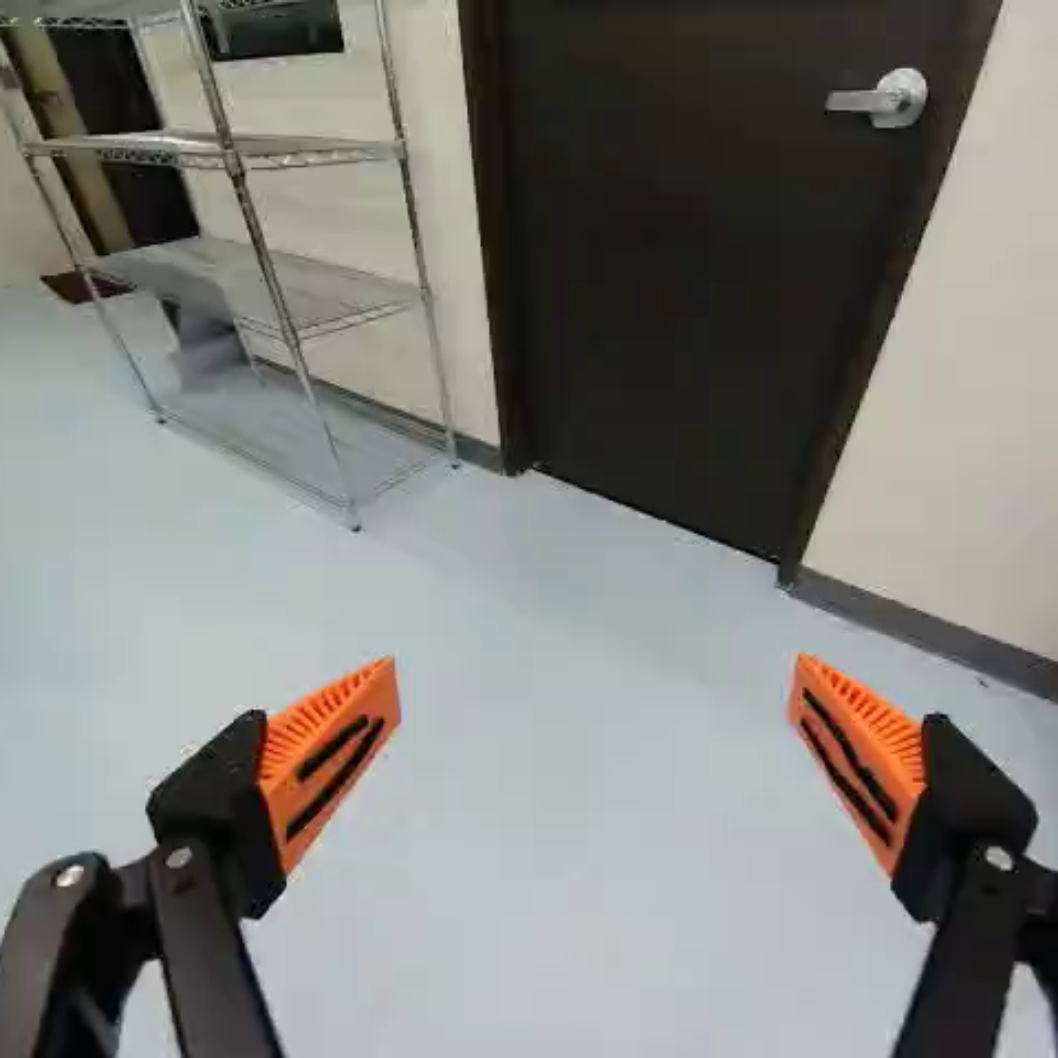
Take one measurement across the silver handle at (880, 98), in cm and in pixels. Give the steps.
Actual size ≈ 14.2 cm
Opposite edges: (827, 98), (926, 98)
Size in the image = 926 - 827 = 99 px
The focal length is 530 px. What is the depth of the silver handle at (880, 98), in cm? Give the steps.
Distance = focal length · actual size / size in the image = 530 · 14.2 / 99 = 76.0 cm
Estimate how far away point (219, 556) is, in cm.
133.9
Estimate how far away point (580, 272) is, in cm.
123.5
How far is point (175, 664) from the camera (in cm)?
108.3
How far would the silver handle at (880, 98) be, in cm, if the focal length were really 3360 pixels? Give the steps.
Distance = focal length · actual size / size in the image = 3360 · 14.2 / 99 = 481.9 cm
